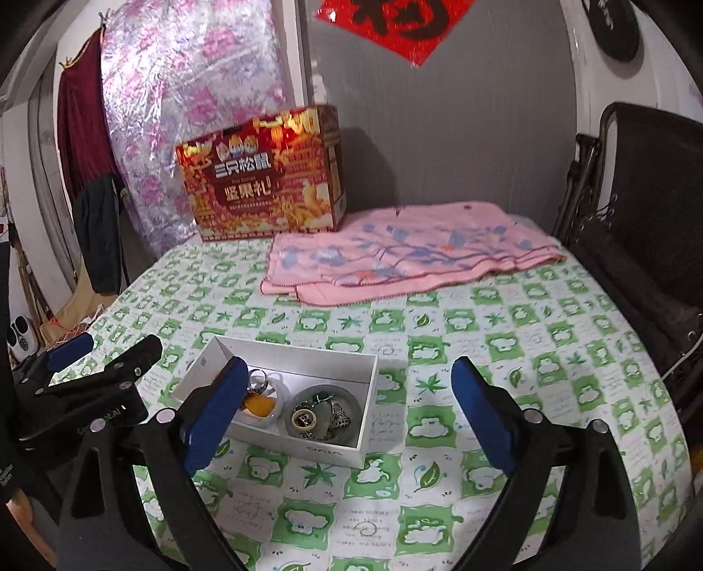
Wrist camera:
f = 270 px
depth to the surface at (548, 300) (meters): 0.32
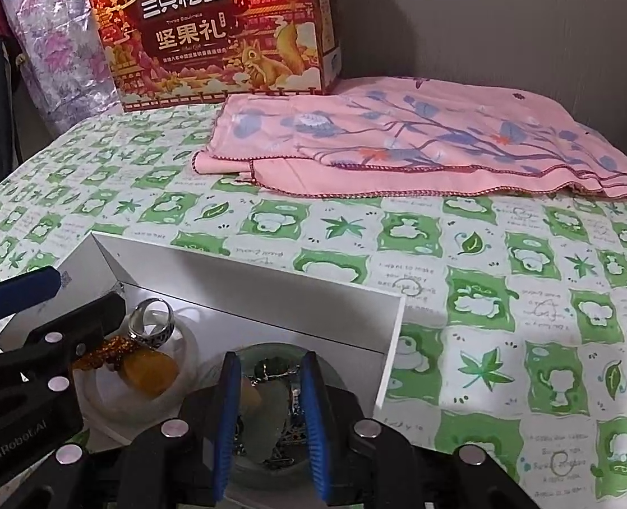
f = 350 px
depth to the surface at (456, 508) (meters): 0.05
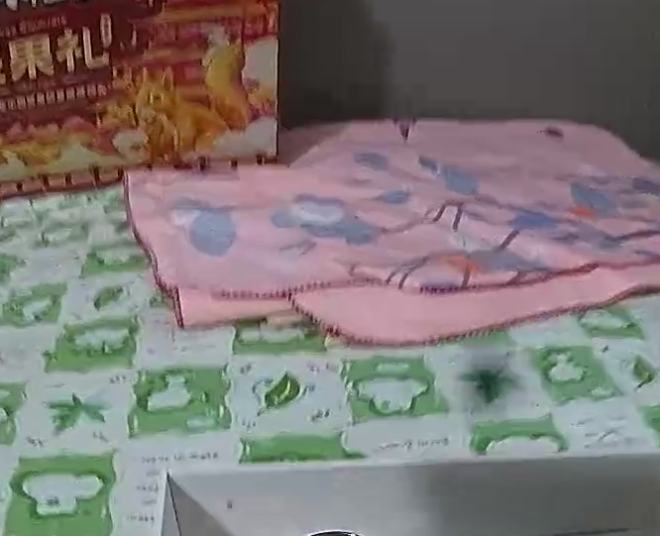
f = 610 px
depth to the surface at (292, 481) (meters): 0.17
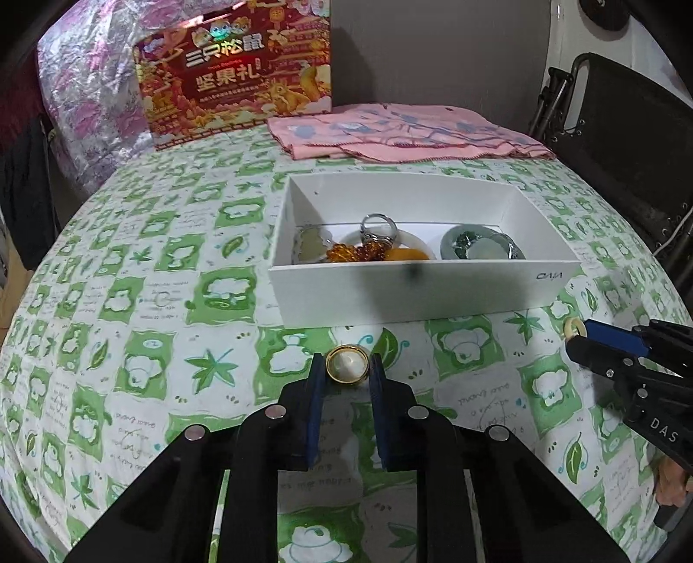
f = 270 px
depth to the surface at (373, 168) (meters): 0.27
